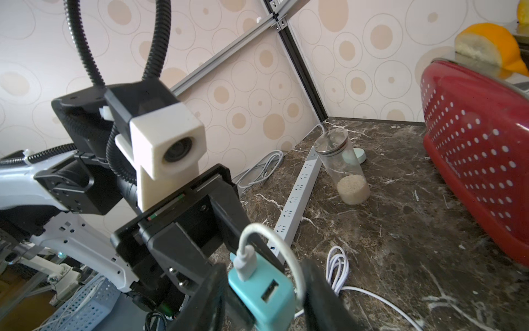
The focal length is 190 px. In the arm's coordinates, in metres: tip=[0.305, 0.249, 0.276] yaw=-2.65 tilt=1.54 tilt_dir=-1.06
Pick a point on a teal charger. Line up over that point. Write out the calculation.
Teal charger: at (265, 292)
Where the gripper would land: (288, 296)
Offset right in the image ≈ -0.013 m
Offset up in the image ≈ 0.003 m
Image right, in the arm's axes = (cos(yaw), sin(yaw)) = (cos(-2.65), sin(-2.65)) = (-0.882, -0.472)
Image up, in the arm's axes = (-sin(yaw), cos(yaw)) = (0.472, -0.882)
Move = offset right × image right + offset up × image up = -0.013 × (-0.882, -0.472) + 0.003 × (0.472, -0.882) = (0.013, 0.003) m
Goal = tip + move = (0.305, 0.249) + (0.013, 0.003) = (0.318, 0.252) m
Distance to move = √(0.013² + 0.003²) = 0.013 m
Lined up before the move (within 0.02 m)? 0.013 < 0.02, so yes
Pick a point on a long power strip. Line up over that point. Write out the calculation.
Long power strip: at (285, 229)
Where the gripper would land: (288, 296)
Offset right in the image ≈ -0.087 m
Offset up in the image ≈ 0.257 m
Image right, in the arm's axes = (cos(yaw), sin(yaw)) = (cos(-2.65), sin(-2.65)) = (-0.882, -0.472)
Image up, in the arm's axes = (-sin(yaw), cos(yaw)) = (0.472, -0.882)
Move = offset right × image right + offset up × image up = -0.087 × (-0.882, -0.472) + 0.257 × (0.472, -0.882) = (0.198, -0.186) m
Goal = tip + move = (0.305, 0.249) + (0.198, -0.186) = (0.503, 0.063) m
Distance to move = √(0.198² + (-0.186)²) = 0.272 m
Lined up before the move (within 0.02 m)? 0.272 ≥ 0.02, so no
